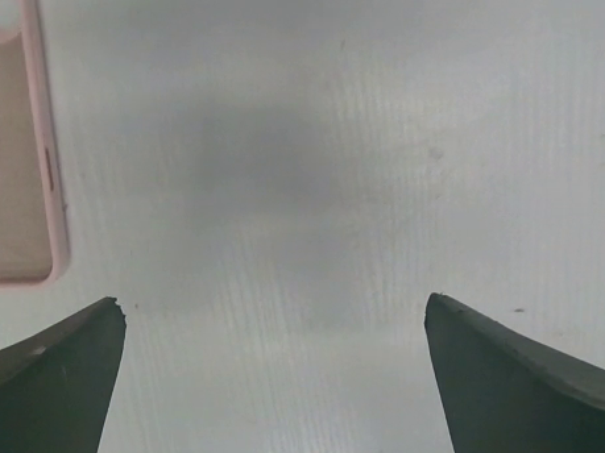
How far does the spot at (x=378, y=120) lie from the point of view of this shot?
Roughly 0.221 meters from the viewpoint.

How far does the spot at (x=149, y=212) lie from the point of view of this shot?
Roughly 0.238 meters from the viewpoint.

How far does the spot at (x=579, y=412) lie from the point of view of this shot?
Roughly 0.074 meters from the viewpoint.

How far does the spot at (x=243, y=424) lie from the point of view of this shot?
Roughly 0.265 meters from the viewpoint.

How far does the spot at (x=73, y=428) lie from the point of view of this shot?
Roughly 0.110 meters from the viewpoint.

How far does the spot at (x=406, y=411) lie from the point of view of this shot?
Roughly 0.259 meters from the viewpoint.

